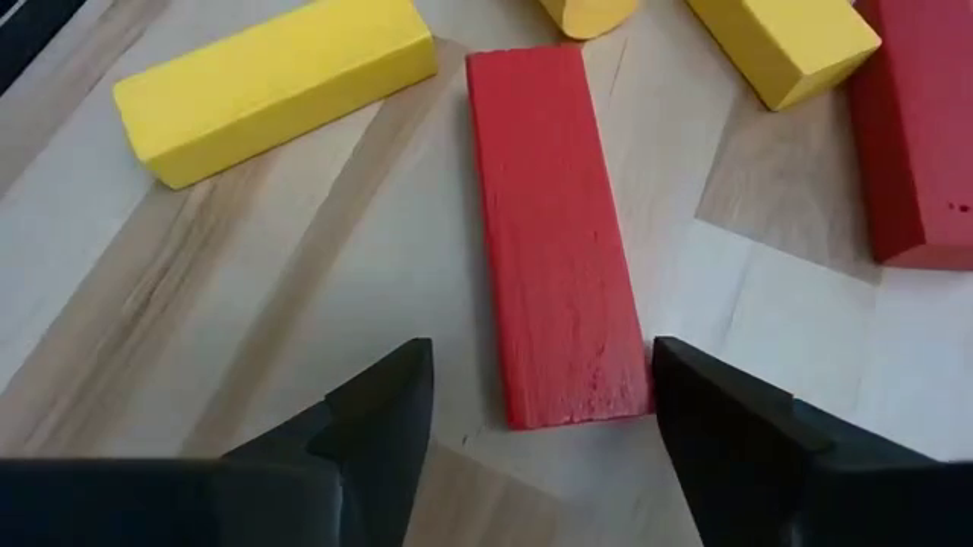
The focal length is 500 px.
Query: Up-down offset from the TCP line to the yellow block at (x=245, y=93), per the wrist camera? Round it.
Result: Up 6 cm.
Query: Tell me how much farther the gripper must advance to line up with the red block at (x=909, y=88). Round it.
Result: 3 cm.
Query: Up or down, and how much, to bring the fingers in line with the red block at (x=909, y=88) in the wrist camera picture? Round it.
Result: Up 6 cm.
